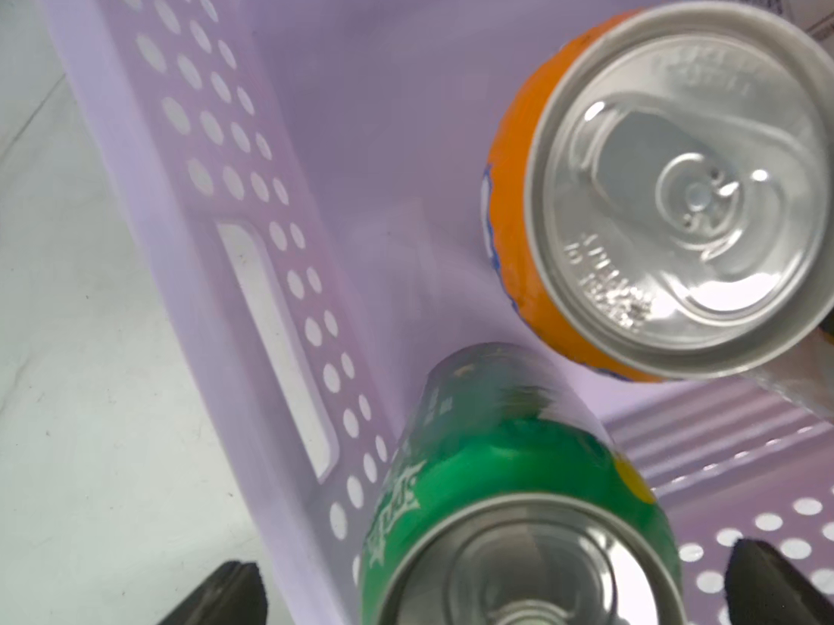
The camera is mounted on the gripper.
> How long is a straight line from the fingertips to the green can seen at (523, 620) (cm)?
1.6 cm
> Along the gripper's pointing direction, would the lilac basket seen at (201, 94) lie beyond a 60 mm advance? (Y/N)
Y
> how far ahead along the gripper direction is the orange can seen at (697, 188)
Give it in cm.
1.5 cm
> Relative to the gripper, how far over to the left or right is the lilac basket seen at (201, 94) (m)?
Left 0.068 m
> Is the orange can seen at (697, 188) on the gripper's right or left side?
Right
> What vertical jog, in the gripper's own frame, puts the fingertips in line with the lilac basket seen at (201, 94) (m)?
Up 0.070 m
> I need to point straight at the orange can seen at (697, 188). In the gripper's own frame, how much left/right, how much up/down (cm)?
Right 3.7 cm, up 6.5 cm
